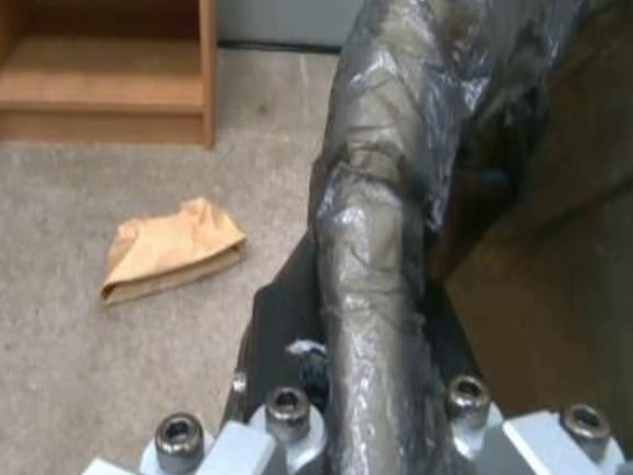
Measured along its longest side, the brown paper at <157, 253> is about 17.8 cm.
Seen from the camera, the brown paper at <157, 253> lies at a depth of 70.9 cm.
